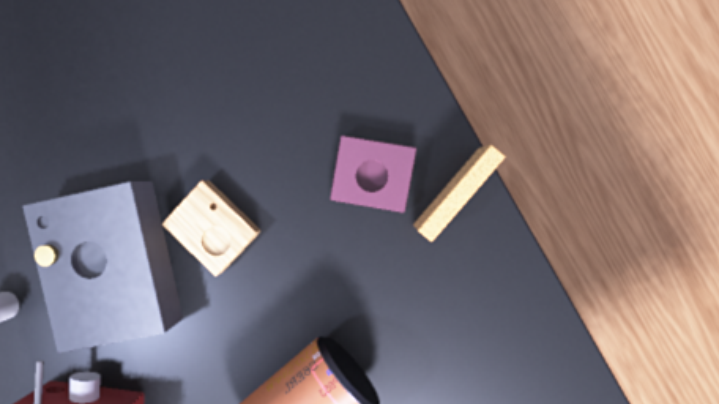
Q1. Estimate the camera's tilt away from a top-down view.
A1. 2 degrees

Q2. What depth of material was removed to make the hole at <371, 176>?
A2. 1 cm

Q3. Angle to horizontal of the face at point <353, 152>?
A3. 0 degrees

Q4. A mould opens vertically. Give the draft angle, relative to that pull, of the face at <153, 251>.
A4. 1 degree

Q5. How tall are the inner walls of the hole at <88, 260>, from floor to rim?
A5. 1 cm

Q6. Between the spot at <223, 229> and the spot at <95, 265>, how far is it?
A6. 11 cm

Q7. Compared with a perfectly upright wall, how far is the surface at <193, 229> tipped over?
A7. 89 degrees

